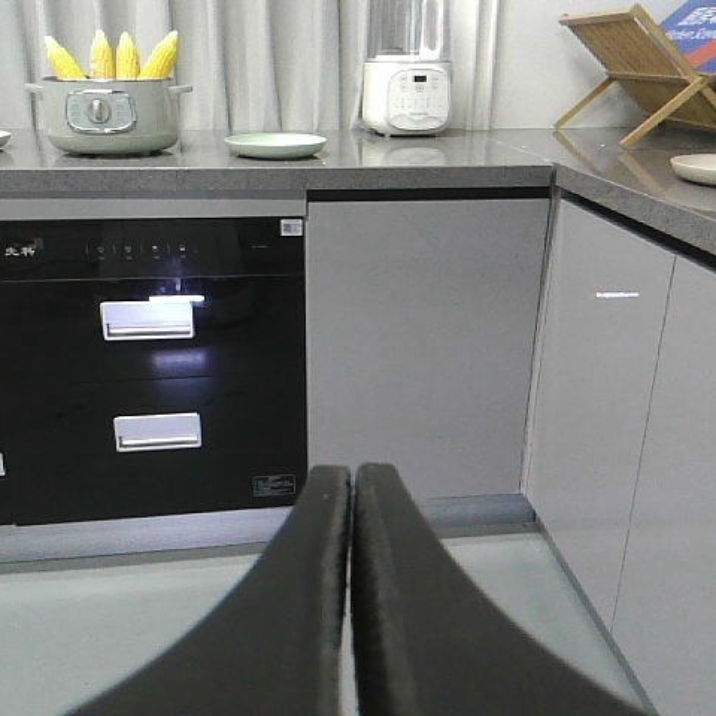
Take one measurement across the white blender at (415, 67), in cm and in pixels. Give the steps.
Actual span ≈ 19.8 cm
Endpoints: (364, 67), (449, 67)
Span in the image = 449 - 364 = 85 px
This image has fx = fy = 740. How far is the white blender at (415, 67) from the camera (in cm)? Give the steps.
Distance = focal length · actual span / span in the image = 740 · 19.8 / 85 = 172.4 cm
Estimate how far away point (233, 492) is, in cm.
156.7
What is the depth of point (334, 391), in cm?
150.3
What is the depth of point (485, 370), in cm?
152.6
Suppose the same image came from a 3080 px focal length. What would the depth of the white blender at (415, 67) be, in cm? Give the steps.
Distance = focal length · actual span / span in the image = 3080 · 19.8 / 85 = 717.5 cm
